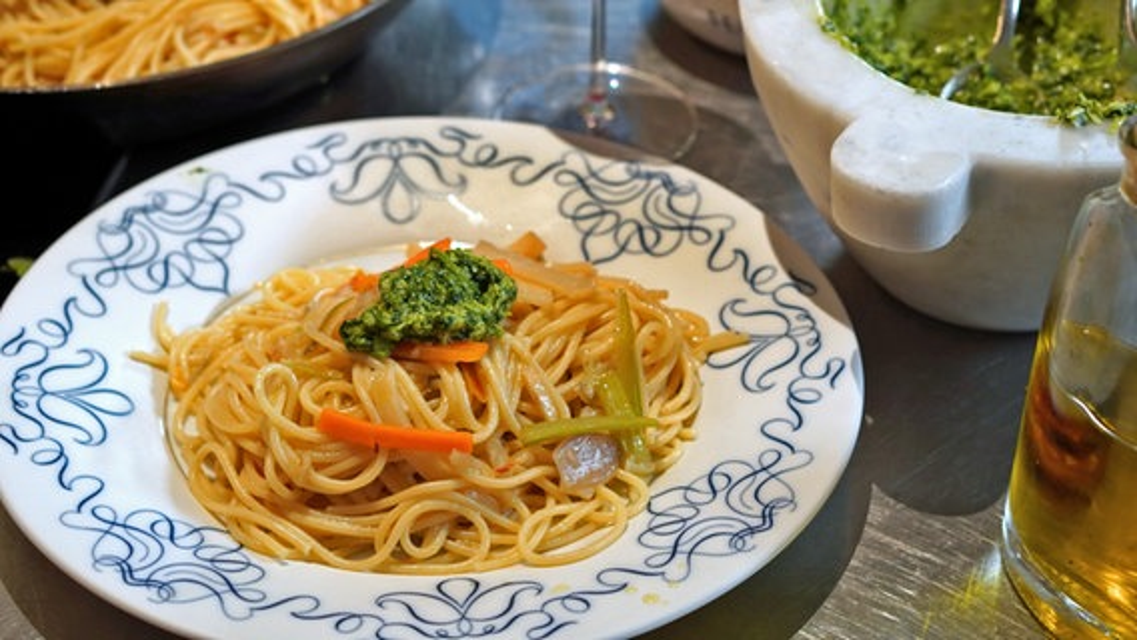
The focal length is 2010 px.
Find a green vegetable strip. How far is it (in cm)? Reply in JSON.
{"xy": [629, 389], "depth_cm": 60.3}
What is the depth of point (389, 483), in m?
0.589
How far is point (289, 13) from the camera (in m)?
0.788
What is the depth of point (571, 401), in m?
0.613
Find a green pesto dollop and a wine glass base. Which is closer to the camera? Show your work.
Green pesto dollop: at (433, 305), depth ≈ 59.0 cm
Wine glass base: at (607, 109), depth ≈ 78.5 cm
Compare the depths: 59.0 < 78.5
Closer: green pesto dollop
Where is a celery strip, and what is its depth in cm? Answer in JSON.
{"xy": [581, 427], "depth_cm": 58.4}
